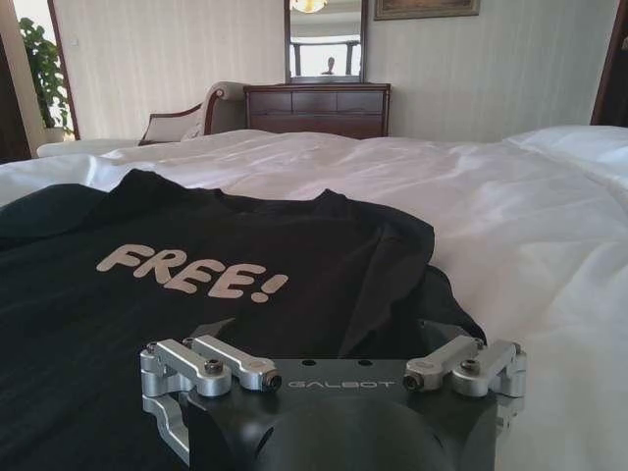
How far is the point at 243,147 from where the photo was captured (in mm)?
1165

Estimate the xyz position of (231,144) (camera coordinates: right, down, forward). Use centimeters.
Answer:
(-25.0, -30.3, 124.0)

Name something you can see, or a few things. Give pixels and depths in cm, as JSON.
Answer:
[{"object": "T-shirt", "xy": [197, 295], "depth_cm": 31.3}]

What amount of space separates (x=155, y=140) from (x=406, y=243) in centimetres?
376.2

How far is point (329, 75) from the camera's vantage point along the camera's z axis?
10.656ft

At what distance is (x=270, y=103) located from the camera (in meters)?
2.997

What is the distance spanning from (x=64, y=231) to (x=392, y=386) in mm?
384

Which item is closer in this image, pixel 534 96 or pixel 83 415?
pixel 83 415

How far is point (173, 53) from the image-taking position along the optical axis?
3.499 meters

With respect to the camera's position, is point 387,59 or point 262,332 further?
point 387,59

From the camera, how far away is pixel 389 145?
109.7cm

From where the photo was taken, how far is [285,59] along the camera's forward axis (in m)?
3.284

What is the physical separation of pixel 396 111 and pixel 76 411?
337.4 cm

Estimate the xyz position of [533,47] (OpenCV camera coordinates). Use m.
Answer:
(1.700, -1.446, 2.872)

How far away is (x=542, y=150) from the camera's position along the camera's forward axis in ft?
3.693

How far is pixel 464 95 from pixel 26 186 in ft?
10.453

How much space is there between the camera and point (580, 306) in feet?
0.885

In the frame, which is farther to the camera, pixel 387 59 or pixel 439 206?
pixel 387 59
